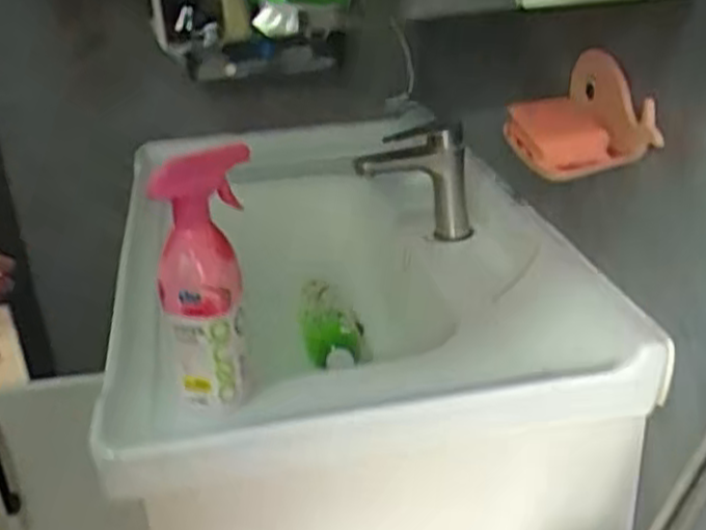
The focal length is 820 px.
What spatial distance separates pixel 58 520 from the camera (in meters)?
0.975

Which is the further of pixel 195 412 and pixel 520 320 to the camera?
pixel 520 320

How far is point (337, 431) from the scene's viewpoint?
2.135 ft

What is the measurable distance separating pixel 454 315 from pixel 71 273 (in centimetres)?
69.3

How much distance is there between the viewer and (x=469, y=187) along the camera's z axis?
0.981 metres

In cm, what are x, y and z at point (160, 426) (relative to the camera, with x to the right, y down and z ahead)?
(-17.2, 14.5, 73.4)

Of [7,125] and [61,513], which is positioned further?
[7,125]

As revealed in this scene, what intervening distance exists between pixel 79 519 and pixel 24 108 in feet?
1.968

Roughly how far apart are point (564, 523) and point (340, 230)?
0.504 meters

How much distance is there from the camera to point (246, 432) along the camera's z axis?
63.6 cm

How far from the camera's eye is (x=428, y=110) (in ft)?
4.000

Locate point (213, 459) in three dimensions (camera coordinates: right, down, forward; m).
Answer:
(-0.108, 0.151, 0.638)

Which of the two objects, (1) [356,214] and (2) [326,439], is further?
(1) [356,214]

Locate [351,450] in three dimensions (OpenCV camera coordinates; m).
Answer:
(-0.001, 0.147, 0.653)

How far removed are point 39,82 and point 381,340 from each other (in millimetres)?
631

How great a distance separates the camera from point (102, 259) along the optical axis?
4.406ft

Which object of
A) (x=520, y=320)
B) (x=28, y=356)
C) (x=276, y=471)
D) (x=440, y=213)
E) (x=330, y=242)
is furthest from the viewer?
(x=28, y=356)

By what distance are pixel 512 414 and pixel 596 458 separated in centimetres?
12.2

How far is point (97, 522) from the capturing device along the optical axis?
0.960 metres

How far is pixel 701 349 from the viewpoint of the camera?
675 mm

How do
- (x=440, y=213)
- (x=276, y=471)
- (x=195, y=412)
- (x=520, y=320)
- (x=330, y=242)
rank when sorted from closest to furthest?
(x=276, y=471), (x=195, y=412), (x=520, y=320), (x=440, y=213), (x=330, y=242)

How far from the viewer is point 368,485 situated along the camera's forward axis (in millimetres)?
691

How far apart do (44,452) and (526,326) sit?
1.805ft
